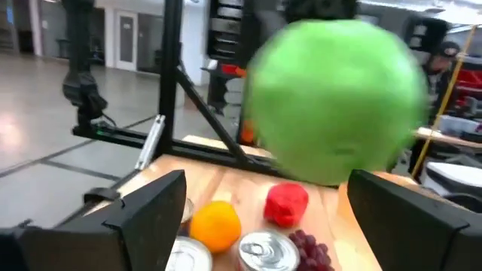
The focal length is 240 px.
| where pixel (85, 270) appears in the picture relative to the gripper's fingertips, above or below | Below |
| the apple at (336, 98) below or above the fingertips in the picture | Above |
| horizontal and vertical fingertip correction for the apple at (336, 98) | Right by 1.2 inches, up by 1.4 inches |
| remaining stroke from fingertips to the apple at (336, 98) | 0.3 inches |
